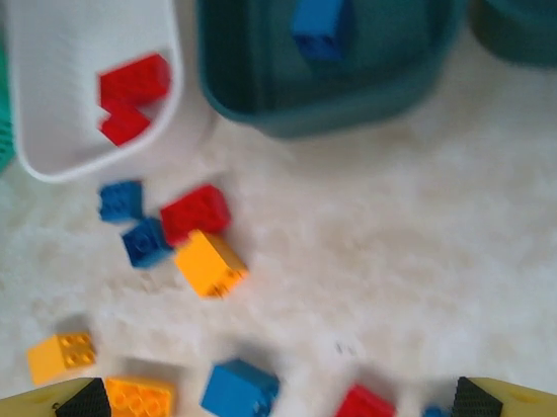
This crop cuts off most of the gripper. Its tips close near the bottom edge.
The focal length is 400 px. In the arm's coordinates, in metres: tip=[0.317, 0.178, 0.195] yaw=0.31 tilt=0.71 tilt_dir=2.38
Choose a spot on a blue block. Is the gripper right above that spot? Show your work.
Blue block: at (240, 395)
Spot straight below the gripper: (387, 341)
Error right in the picture ≈ -0.092 m
Error up in the picture ≈ -0.035 m
Picture right, in the arm's axes = (cos(yaw), sin(yaw)) = (cos(0.31), sin(0.31)) = (0.952, 0.305)
Picture up, in the arm's axes = (-sin(yaw), cos(yaw)) = (-0.305, 0.952)
Move = error right × picture right + error up × picture up = -0.092 × (0.952, 0.305) + (-0.035) × (-0.305, 0.952) = (-0.077, -0.061) m
Goal = tip + move = (0.317, 0.178) + (-0.077, -0.061) = (0.240, 0.117) m
Length of the move = √((-0.077)² + (-0.061)²) = 0.098 m
Lined up (within 0.02 m)? 0.098 ≥ 0.02, so no
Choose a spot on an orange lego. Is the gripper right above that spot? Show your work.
Orange lego: at (213, 268)
Spot straight below the gripper: (387, 341)
Error right in the picture ≈ -0.113 m
Error up in the picture ≈ 0.050 m
Picture right, in the arm's axes = (cos(yaw), sin(yaw)) = (cos(0.31), sin(0.31)) = (0.952, 0.305)
Picture up, in the arm's axes = (-sin(yaw), cos(yaw)) = (-0.305, 0.952)
Move = error right × picture right + error up × picture up = -0.113 × (0.952, 0.305) + 0.050 × (-0.305, 0.952) = (-0.123, 0.013) m
Goal = tip + move = (0.317, 0.178) + (-0.123, 0.013) = (0.194, 0.191) m
Length of the move = √((-0.123)² + 0.013²) = 0.124 m
Lined up (within 0.02 m)? 0.124 ≥ 0.02, so no
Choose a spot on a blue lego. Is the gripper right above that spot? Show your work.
Blue lego: at (321, 29)
Spot straight below the gripper: (387, 341)
Error right in the picture ≈ -0.028 m
Error up in the picture ≈ 0.210 m
Picture right, in the arm's axes = (cos(yaw), sin(yaw)) = (cos(0.31), sin(0.31)) = (0.952, 0.305)
Picture up, in the arm's axes = (-sin(yaw), cos(yaw)) = (-0.305, 0.952)
Move = error right × picture right + error up × picture up = -0.028 × (0.952, 0.305) + 0.210 × (-0.305, 0.952) = (-0.091, 0.191) m
Goal = tip + move = (0.317, 0.178) + (-0.091, 0.191) = (0.226, 0.369) m
Length of the move = √((-0.091)² + 0.191²) = 0.212 m
Lined up (within 0.02 m)? 0.212 ≥ 0.02, so no
